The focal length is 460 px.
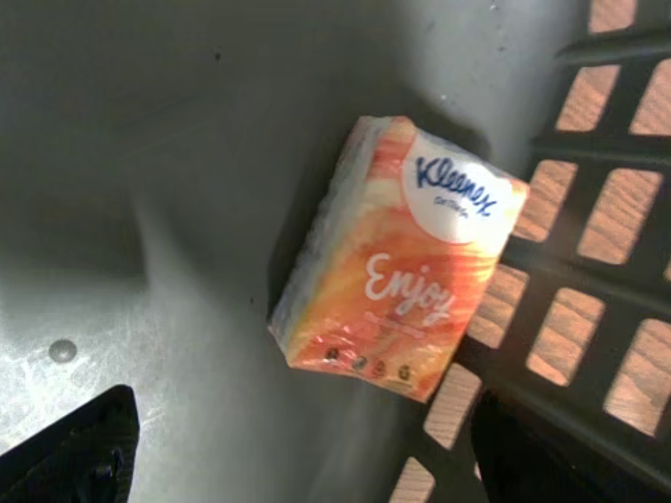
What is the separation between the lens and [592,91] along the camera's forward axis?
144 millimetres

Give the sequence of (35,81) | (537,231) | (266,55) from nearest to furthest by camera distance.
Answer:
(35,81)
(266,55)
(537,231)

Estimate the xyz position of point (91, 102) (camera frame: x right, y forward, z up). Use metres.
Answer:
(-0.060, 0.107, 0.037)

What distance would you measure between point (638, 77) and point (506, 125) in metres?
0.037

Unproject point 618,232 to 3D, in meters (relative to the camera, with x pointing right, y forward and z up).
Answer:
(0.076, 0.127, 0.005)

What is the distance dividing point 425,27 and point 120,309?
0.403 ft

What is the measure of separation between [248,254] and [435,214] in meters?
0.055

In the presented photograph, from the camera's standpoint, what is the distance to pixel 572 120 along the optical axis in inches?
5.76

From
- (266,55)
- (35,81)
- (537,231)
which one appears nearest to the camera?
(35,81)

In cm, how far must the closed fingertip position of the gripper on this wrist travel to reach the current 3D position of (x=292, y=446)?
7.2

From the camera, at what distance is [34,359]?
11.6 cm

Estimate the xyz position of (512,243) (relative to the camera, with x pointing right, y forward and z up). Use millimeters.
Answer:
(56, 150, 2)

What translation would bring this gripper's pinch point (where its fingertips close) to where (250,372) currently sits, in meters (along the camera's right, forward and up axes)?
(-0.019, 0.049, -0.005)

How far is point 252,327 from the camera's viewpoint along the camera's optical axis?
0.140 meters

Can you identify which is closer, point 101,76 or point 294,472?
point 101,76

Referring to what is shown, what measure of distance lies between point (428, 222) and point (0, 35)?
0.111m

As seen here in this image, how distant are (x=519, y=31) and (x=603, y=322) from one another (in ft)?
0.316

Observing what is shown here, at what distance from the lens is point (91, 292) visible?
0.387 ft

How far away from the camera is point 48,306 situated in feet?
0.375

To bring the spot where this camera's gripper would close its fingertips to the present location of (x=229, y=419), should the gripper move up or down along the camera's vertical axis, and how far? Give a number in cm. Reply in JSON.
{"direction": "down", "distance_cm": 2.1}

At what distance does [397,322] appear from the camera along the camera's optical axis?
0.127m

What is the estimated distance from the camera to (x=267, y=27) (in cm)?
12.1

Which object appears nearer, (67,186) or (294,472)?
(67,186)

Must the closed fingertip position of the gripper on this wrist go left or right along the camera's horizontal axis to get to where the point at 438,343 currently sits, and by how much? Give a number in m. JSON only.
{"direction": "right", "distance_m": 0.038}

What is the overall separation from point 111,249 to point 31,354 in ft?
0.116

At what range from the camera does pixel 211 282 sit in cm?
13.1

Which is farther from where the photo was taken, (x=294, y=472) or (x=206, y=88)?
(x=294, y=472)
